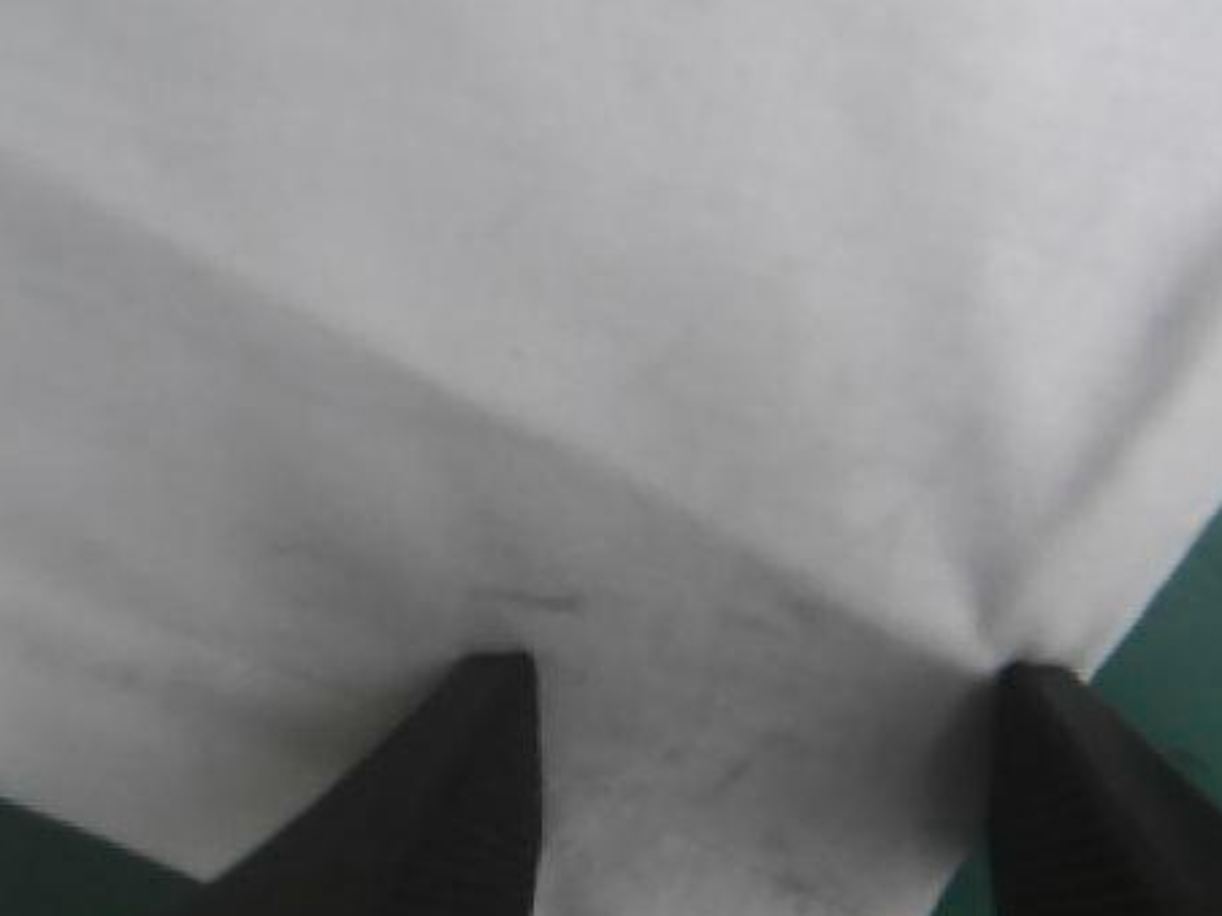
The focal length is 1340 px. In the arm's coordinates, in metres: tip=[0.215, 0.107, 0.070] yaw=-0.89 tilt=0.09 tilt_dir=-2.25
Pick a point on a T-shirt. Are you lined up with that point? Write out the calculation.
T-shirt: at (700, 229)
Going straight down, the gripper lands at: (767, 760)
Error right in the picture ≈ -0.007 m
Error up in the picture ≈ 0.050 m
Picture right, in the arm's axes = (cos(yaw), sin(yaw)) = (cos(-0.89), sin(-0.89)) = (0.629, -0.777)
Picture up, in the arm's axes = (-sin(yaw), cos(yaw)) = (0.777, 0.629)
Move = error right × picture right + error up × picture up = -0.007 × (0.629, -0.777) + 0.050 × (0.777, 0.629) = (0.034, 0.037) m
Goal = tip + move = (0.215, 0.107) + (0.034, 0.037) = (0.249, 0.144) m
Length of the move = √(0.034² + 0.037²) = 0.050 m
Lined up (within 0.02 m)? 0.050 ≥ 0.02, so no
